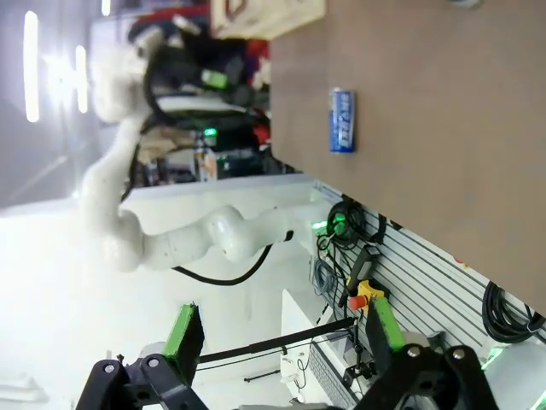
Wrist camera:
<question>I'm about to grab the blue can seen at (342,98). How wide is it (cm)?</question>
<answer>4.9cm</answer>
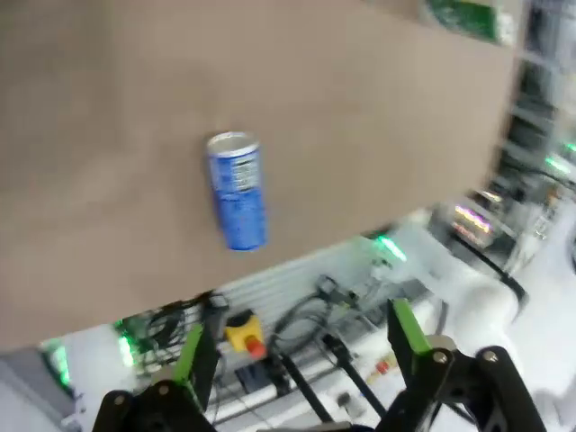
<question>I'm about to grab the can seen at (232,150). How wide is it (cm)?</question>
<answer>5.1cm</answer>
